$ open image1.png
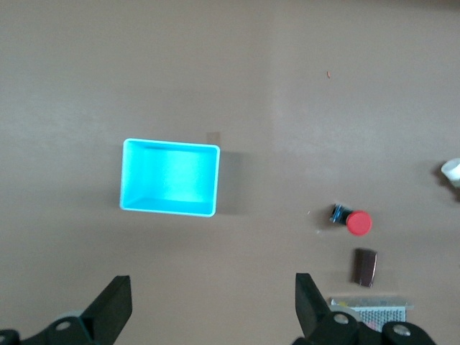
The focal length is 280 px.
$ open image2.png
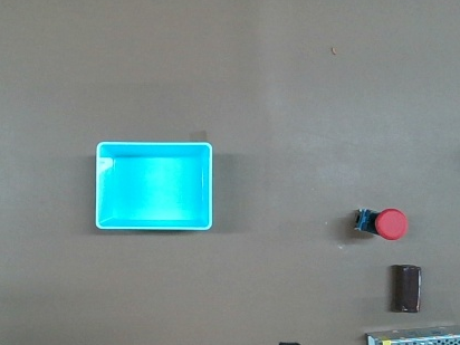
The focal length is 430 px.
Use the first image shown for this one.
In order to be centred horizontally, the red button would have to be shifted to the left.
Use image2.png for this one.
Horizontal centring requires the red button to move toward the left.
